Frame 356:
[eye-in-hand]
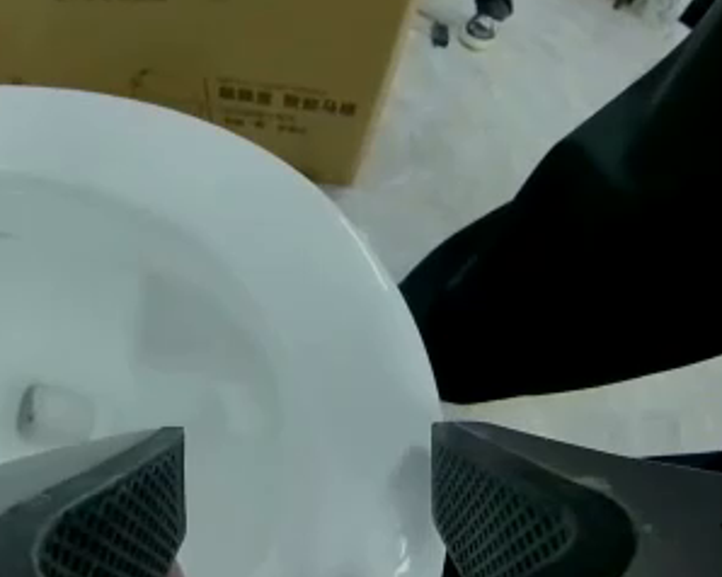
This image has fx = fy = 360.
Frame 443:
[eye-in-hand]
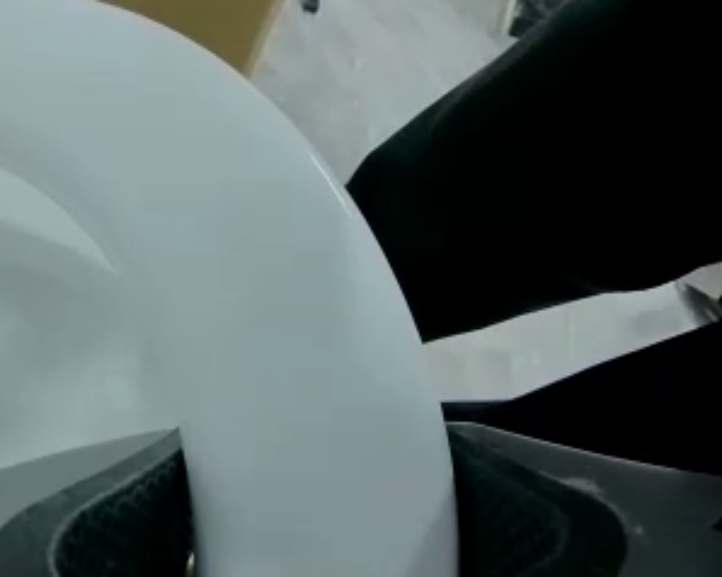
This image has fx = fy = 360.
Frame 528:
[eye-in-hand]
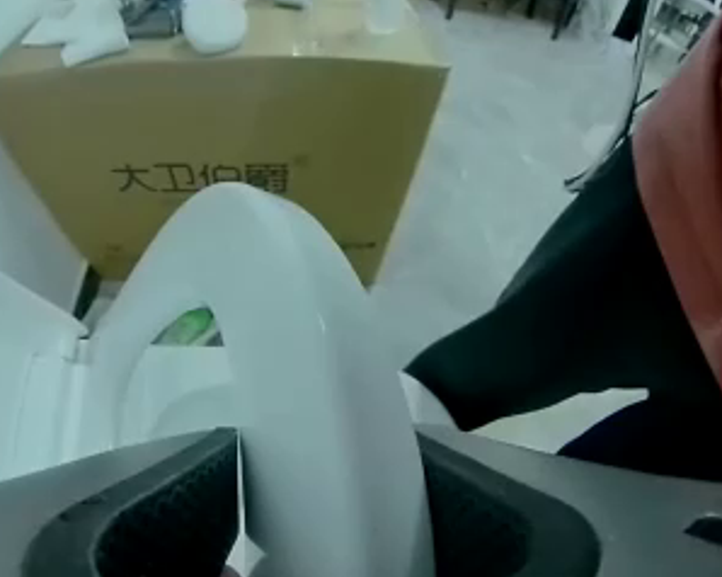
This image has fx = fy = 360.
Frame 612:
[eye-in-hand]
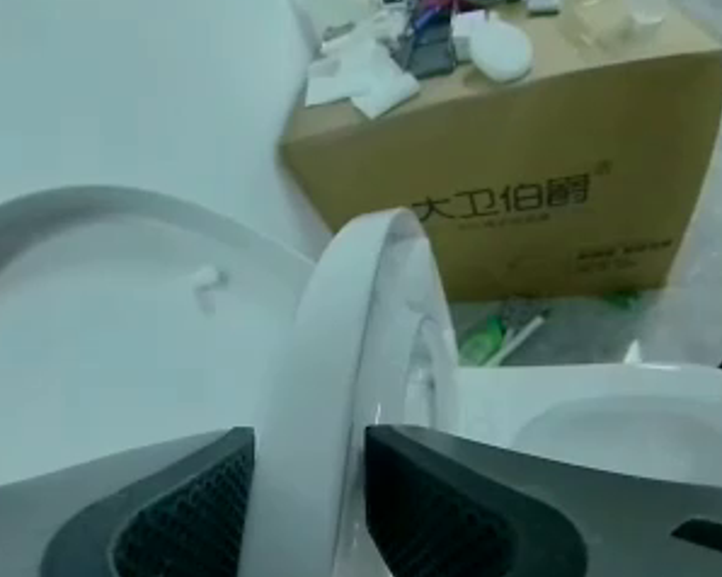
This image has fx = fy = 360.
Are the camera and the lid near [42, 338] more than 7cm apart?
yes
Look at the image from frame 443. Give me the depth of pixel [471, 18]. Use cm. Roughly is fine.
roughly 159cm
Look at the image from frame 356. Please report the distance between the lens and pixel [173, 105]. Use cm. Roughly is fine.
roughly 50cm
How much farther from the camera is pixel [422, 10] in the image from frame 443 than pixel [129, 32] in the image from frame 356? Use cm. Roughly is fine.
94cm
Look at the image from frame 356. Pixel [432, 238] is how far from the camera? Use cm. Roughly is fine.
roughly 68cm
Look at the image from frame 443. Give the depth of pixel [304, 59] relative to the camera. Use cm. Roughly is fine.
roughly 84cm
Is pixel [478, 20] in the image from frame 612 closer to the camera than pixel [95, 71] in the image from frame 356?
no
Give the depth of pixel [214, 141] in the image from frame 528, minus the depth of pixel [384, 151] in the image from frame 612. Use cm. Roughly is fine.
-9cm
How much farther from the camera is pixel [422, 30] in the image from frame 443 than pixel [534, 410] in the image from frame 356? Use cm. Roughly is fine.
60cm
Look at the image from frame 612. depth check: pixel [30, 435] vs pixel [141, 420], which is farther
pixel [141, 420]
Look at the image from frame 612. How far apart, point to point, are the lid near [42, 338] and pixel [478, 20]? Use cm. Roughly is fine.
roughly 77cm
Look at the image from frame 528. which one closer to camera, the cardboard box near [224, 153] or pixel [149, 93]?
pixel [149, 93]
